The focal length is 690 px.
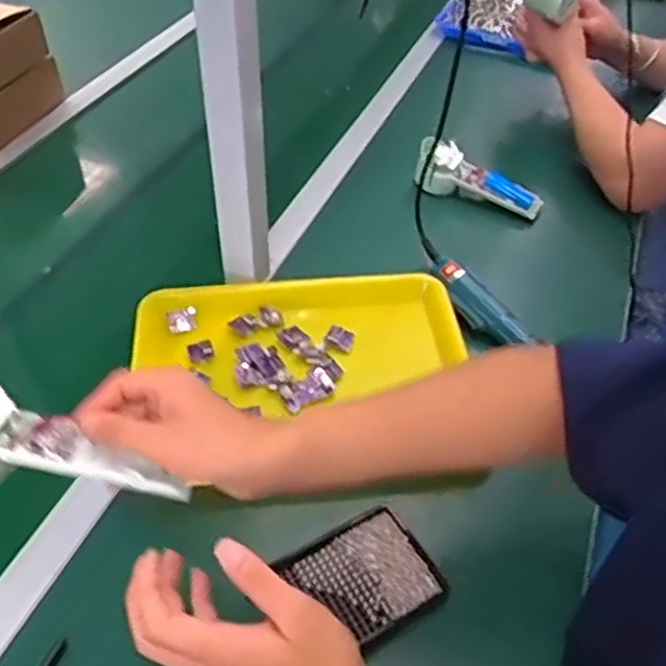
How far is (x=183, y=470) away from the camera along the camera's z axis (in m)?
0.450

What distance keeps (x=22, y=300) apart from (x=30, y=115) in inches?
11.27

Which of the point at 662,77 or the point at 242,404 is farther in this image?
the point at 662,77

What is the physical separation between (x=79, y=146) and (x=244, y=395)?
0.626 meters

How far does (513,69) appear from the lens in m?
1.262

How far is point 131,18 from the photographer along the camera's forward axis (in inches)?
65.42

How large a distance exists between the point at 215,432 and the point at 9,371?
0.742m

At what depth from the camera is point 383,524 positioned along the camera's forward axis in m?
0.576

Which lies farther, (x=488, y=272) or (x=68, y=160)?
(x=68, y=160)

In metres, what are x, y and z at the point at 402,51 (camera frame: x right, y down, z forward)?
(0.108, -0.439, 1.079)

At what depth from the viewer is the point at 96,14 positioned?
167.5cm

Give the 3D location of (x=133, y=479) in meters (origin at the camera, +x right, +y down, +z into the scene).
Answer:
(-0.129, 0.094, 0.445)

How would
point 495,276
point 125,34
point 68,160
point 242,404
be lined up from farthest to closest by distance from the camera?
1. point 125,34
2. point 68,160
3. point 495,276
4. point 242,404

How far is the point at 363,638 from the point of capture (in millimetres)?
516

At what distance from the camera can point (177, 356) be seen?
713 millimetres

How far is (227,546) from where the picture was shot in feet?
1.356

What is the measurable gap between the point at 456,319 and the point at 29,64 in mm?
715

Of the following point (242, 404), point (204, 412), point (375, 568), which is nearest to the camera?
point (204, 412)

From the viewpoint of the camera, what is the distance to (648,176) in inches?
33.53

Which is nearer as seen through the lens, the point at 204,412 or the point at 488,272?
the point at 204,412

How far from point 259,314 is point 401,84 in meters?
0.842

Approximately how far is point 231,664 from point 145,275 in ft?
3.082

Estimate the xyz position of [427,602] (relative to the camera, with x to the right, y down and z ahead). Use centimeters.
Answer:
(7.3, 20.8, 53.2)
